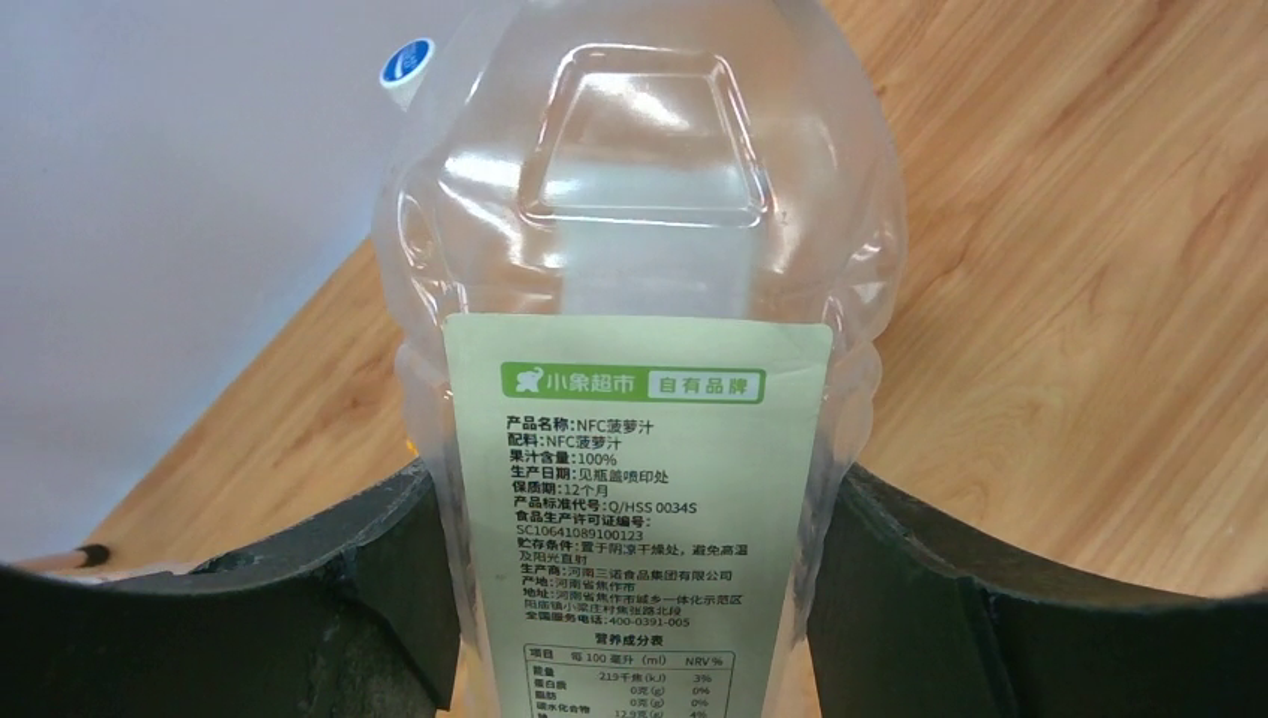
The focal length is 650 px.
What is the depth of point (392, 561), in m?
0.090
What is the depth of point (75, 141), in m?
0.465
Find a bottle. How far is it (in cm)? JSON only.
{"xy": [640, 225], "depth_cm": 8.1}
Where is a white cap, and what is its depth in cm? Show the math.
Location: (407, 63)
Opposite edges: (391, 96), (420, 39)
Apparent size = sqrt((420 - 391)**2 + (96 - 39)**2) = 64 px
Real size ~ 2.8 cm
Distance = focal length * real size / apparent size = 650 * 2.8 / 64 = 28.4 cm
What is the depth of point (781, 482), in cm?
9.2
